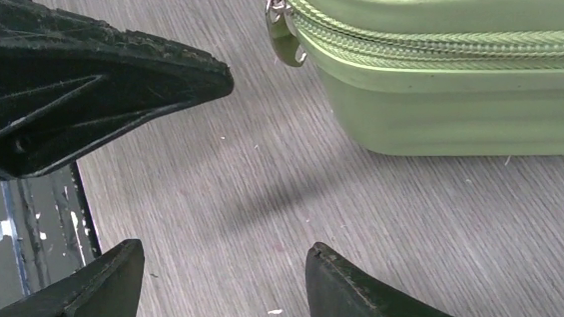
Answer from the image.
How far would my fingertips travel in a straight line to get to the luggage seen at <479, 53>? Round it. -> About 4 inches.
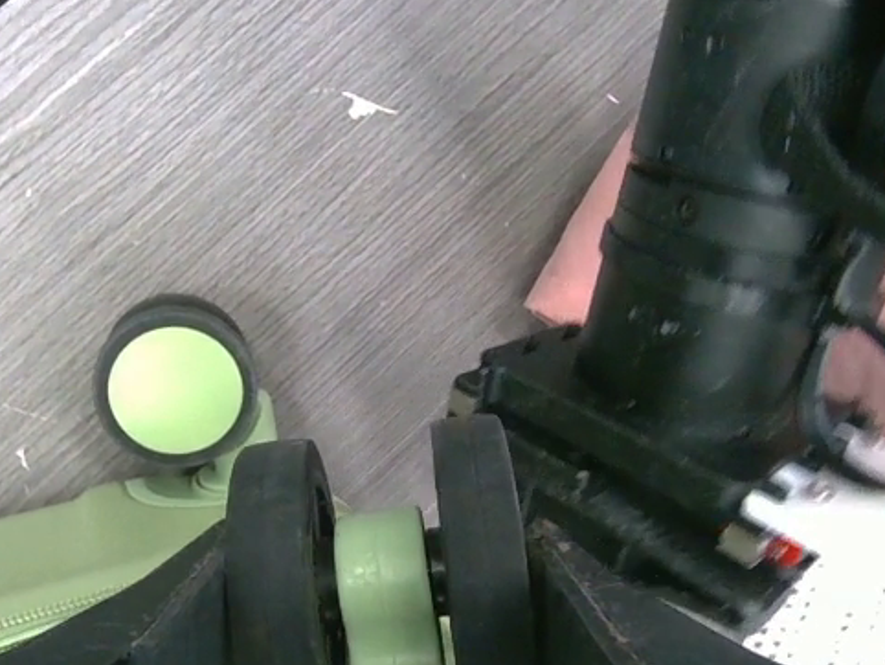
How far would my fingertips travel in a straight line to get to the black double caster wheel seen at <175, 384>? Round it. -> About 6 inches.
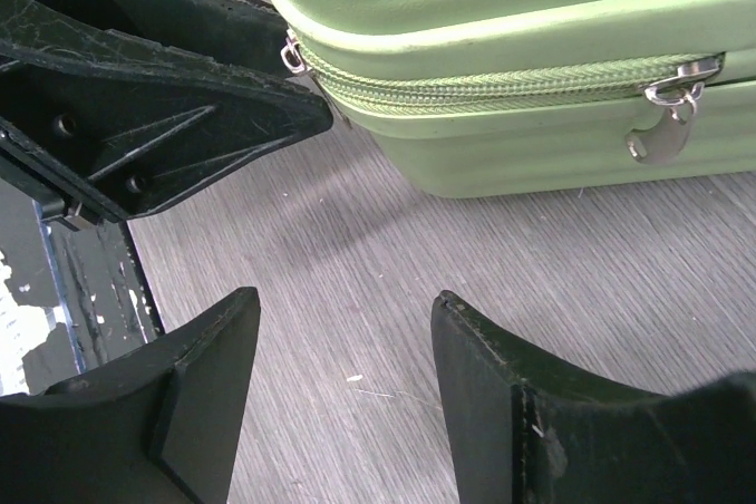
How far would my fingertips travel in a straight line to get to the zip seen at <667, 79>? Round it. -> About 4 inches.
